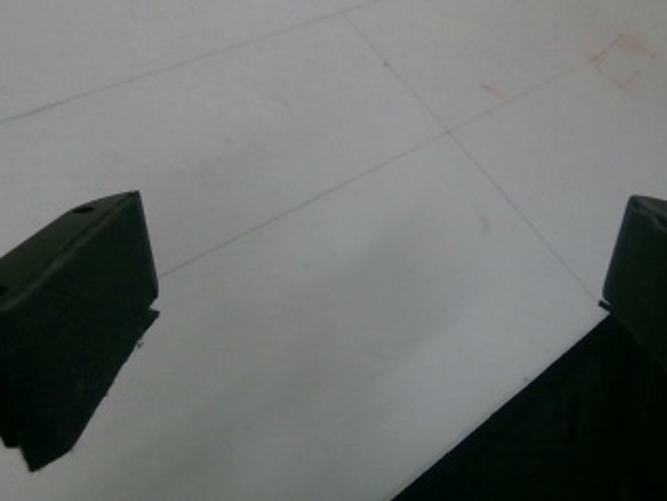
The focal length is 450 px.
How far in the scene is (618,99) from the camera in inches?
9.63

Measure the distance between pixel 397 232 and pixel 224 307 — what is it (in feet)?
0.248

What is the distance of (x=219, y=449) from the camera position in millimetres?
146

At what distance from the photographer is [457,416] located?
0.159 m

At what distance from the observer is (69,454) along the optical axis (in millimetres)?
140

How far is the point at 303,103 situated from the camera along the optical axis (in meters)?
0.212

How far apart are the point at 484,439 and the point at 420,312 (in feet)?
0.165

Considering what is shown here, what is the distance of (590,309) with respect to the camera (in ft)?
0.607

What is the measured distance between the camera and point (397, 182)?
0.654 ft

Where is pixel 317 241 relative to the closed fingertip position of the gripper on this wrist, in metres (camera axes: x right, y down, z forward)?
(-0.015, 0.001, 0.075)

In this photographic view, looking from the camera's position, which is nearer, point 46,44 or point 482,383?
point 482,383

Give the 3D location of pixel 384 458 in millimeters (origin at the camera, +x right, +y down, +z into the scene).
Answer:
(17, 70, 151)

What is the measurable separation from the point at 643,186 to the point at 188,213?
217 millimetres

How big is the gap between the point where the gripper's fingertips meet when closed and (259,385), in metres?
0.078

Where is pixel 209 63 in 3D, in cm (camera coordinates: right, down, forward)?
(-5.8, -8.8, 21.5)

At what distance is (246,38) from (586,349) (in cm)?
21.0

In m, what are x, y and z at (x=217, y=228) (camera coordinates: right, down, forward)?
(-0.045, -0.009, 0.179)

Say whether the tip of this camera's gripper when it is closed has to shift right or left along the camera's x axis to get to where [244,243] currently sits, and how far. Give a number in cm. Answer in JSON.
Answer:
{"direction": "left", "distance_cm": 4.4}

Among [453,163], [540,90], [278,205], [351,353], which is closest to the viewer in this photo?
[351,353]

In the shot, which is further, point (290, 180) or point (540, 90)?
point (540, 90)

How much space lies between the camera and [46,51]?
20.6cm

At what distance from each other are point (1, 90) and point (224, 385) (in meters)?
0.156

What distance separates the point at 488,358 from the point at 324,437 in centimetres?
6.9

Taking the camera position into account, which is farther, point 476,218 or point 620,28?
point 620,28

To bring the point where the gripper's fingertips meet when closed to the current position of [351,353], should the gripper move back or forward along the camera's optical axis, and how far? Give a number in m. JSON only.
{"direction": "forward", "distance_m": 0.057}

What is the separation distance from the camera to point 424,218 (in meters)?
0.194

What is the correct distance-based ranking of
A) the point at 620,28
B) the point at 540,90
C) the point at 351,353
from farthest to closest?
the point at 620,28 → the point at 540,90 → the point at 351,353
